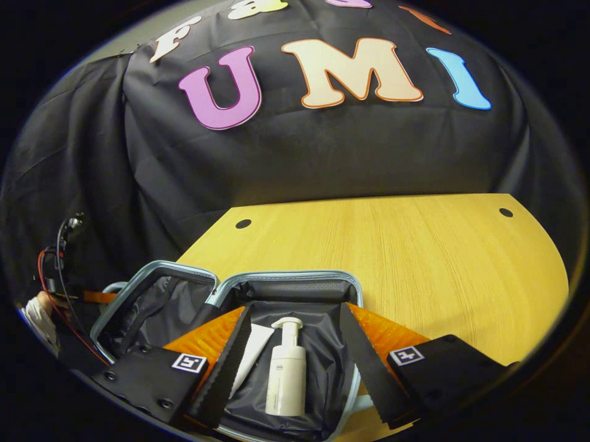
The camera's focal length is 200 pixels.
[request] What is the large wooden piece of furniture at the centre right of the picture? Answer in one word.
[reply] Table
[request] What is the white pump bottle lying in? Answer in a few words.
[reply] The open case
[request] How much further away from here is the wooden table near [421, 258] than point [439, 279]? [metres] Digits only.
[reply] 0.068
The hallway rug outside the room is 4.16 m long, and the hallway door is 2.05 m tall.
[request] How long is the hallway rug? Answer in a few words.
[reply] 4.16 m
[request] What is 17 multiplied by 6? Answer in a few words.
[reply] 102
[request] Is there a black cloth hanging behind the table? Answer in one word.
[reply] Yes
